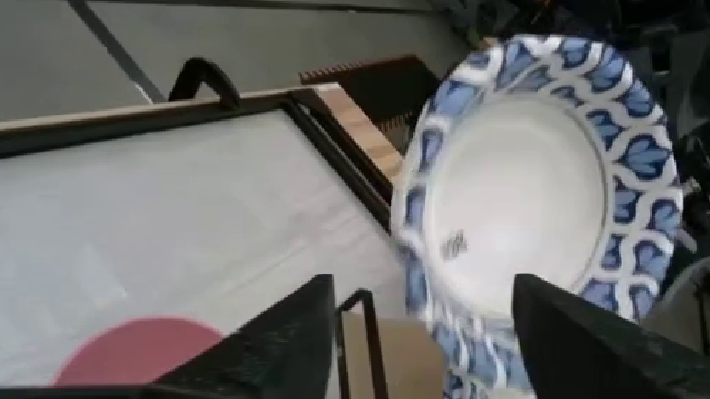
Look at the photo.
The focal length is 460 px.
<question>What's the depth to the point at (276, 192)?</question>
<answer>about 64.9 cm</answer>
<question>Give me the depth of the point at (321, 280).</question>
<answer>about 10.4 cm</answer>
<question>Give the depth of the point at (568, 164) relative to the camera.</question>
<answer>about 24.2 cm</answer>
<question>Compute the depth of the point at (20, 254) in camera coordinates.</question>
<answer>about 42.4 cm</answer>
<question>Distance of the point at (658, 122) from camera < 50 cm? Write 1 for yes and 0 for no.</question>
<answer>1</answer>
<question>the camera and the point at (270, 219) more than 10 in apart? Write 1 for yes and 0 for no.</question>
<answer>1</answer>
